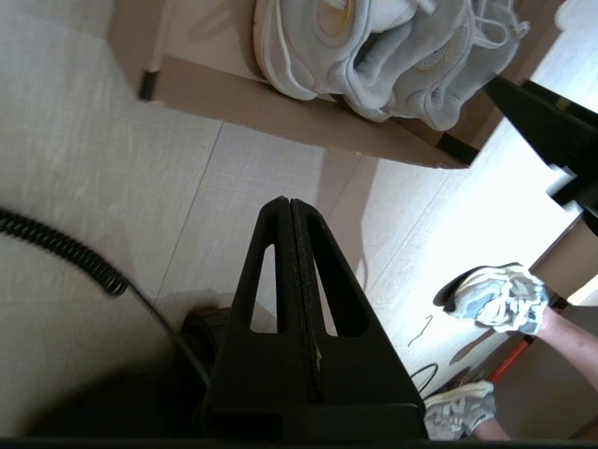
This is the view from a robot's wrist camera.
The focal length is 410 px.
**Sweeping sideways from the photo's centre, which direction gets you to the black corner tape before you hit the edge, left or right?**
Left.

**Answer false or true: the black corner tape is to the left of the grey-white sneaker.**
True.

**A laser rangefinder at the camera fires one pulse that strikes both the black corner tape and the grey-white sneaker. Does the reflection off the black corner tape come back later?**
No.

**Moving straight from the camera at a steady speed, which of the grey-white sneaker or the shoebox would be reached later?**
The grey-white sneaker.

